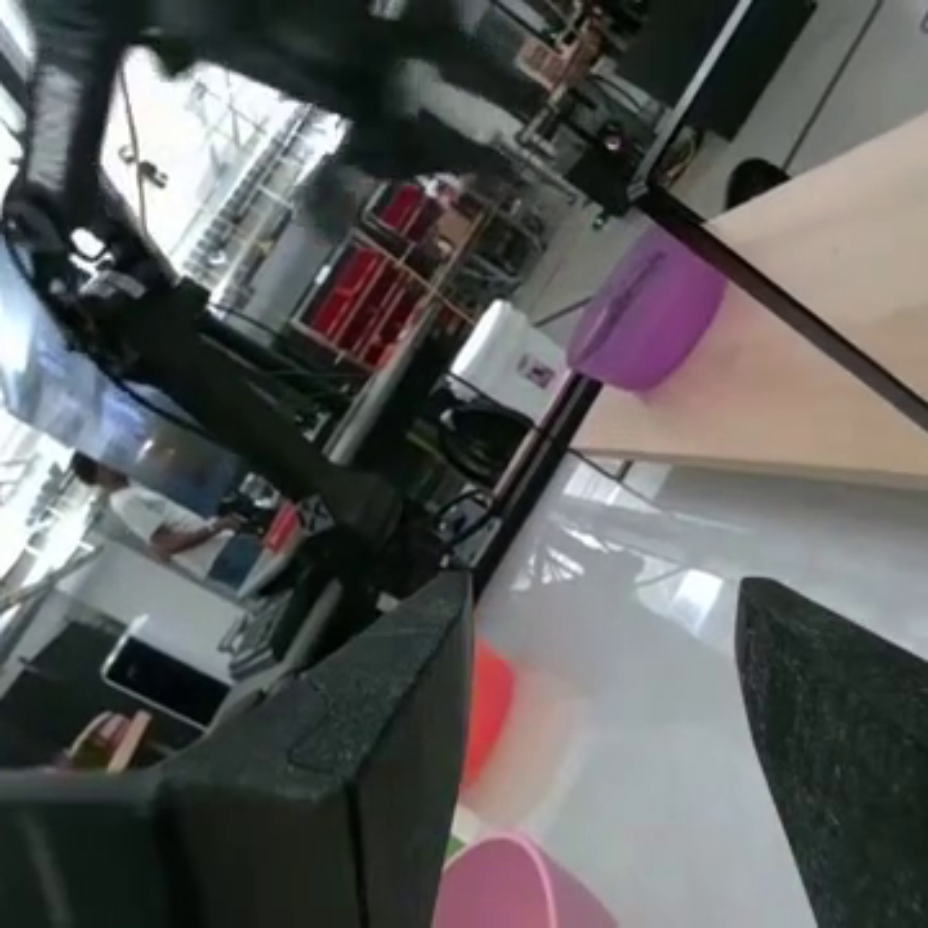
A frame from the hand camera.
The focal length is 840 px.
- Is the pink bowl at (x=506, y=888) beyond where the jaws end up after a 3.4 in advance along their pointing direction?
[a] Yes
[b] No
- a
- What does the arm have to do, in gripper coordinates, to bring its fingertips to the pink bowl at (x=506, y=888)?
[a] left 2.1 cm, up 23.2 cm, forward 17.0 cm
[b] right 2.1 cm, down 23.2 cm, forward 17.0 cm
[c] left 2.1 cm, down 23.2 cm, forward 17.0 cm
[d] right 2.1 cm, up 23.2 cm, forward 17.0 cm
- c
